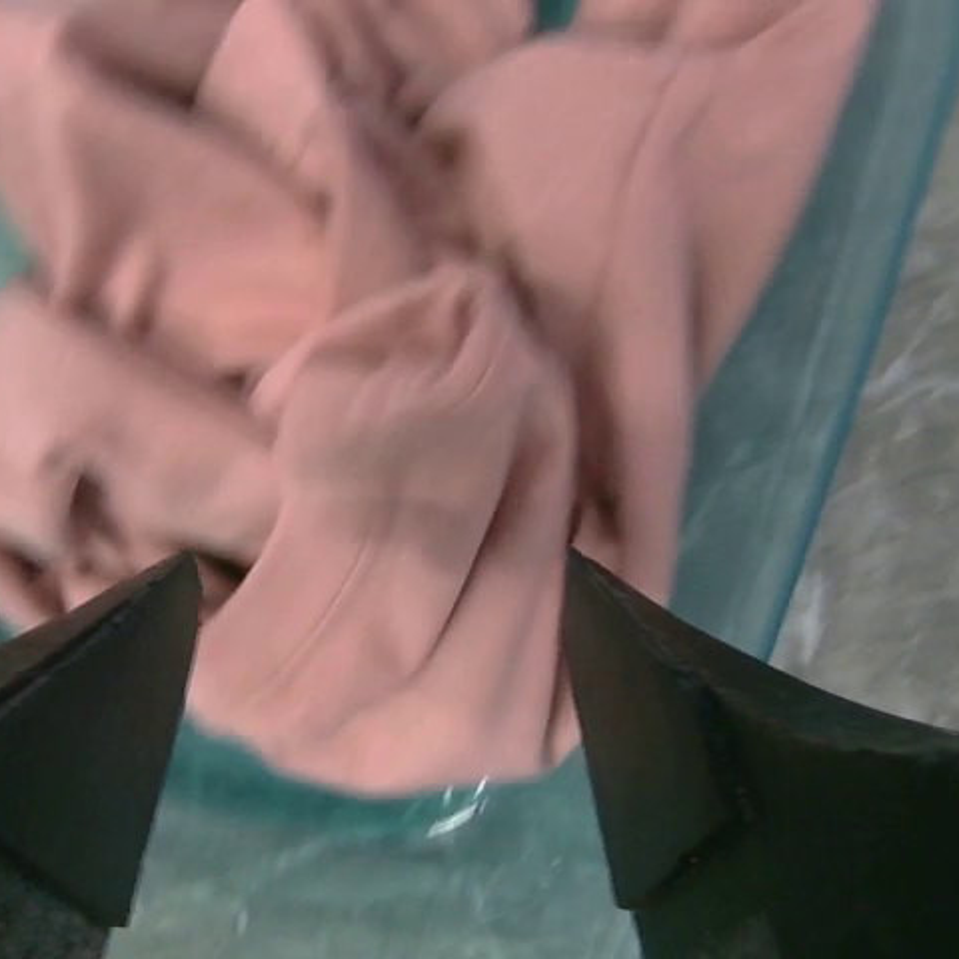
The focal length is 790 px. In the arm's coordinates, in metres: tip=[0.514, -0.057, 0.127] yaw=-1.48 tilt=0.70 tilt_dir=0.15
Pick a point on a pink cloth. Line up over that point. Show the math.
Pink cloth: at (364, 328)
Spot straight below the gripper: (391, 529)
Gap right in the picture ~ -0.005 m
Gap up in the picture ~ 0.046 m
Picture right, in the arm's axes = (cos(yaw), sin(yaw)) = (cos(-1.48), sin(-1.48)) = (0.091, -0.996)
Picture up, in the arm's axes = (-sin(yaw), cos(yaw)) = (0.996, 0.091)
Move = gap right * picture right + gap up * picture up = -0.005 * (0.091, -0.996) + 0.046 * (0.996, 0.091) = (0.045, 0.009) m
Goal = tip + move = (0.514, -0.057) + (0.045, 0.009) = (0.559, -0.048) m
Length of the move = sqrt(0.045**2 + 0.009**2) = 0.046 m
Lined up to begin with (within 0.02 m)? 0.046 >= 0.02, so no
